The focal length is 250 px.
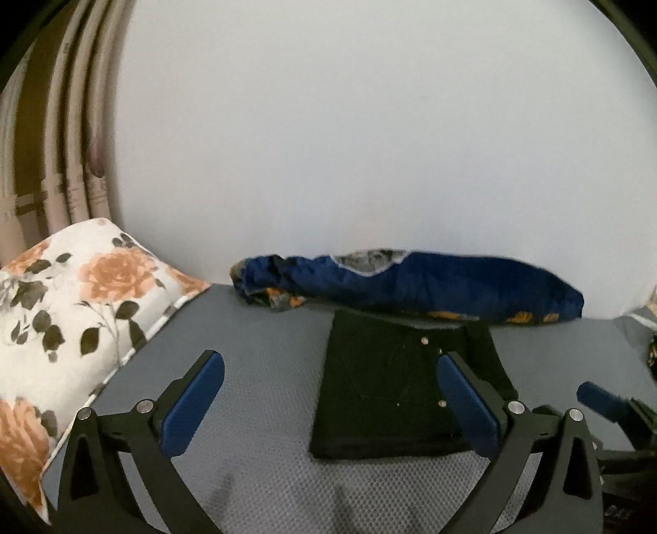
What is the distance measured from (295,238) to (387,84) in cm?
38.7

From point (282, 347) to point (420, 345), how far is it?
0.231 metres

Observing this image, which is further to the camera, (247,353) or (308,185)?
(308,185)

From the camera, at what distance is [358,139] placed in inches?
17.24

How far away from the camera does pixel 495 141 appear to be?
14.93 inches

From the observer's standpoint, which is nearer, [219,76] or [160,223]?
[219,76]

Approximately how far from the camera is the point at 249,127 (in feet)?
1.477

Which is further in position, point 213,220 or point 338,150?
point 213,220

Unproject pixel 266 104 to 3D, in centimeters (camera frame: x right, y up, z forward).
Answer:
(-12.8, 35.9, 42.3)

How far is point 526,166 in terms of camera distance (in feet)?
1.253

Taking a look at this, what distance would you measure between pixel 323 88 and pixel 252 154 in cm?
20.3

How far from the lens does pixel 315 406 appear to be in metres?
0.326

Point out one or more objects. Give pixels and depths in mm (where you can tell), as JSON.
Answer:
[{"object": "rolled blue blanket", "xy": [431, 284], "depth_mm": 442}, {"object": "floral pillow", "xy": [70, 312]}, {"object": "black pants", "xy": [394, 386]}]

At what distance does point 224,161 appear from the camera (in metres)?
0.495

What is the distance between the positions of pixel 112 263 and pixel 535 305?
0.950 m

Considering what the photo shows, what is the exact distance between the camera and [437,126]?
39.5 centimetres

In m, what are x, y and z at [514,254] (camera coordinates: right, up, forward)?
(0.428, 0.060, 0.473)

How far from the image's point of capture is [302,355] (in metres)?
0.409
